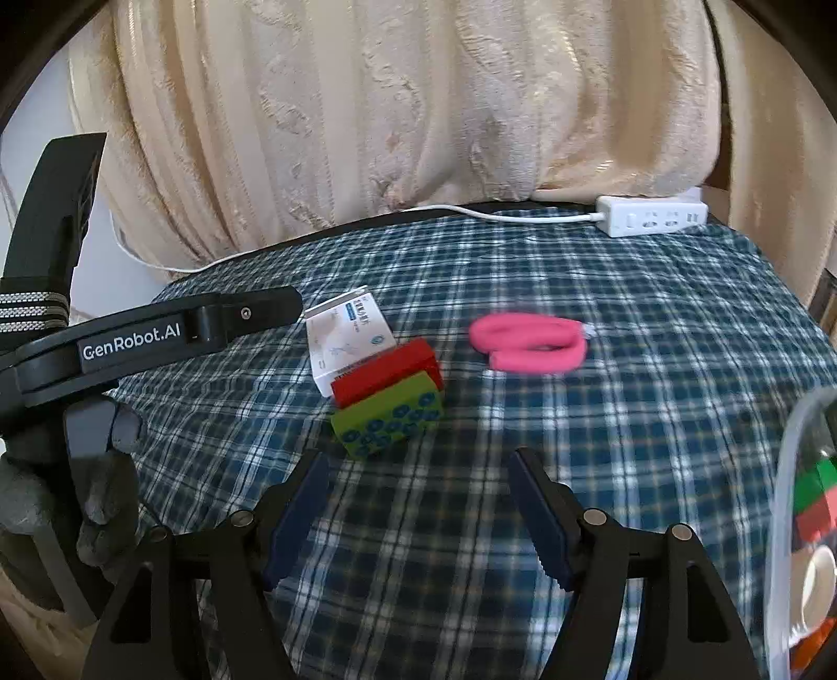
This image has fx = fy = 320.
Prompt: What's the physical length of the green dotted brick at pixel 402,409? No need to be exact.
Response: ~6 cm

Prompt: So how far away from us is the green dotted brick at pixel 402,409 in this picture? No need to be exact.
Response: ~17 cm

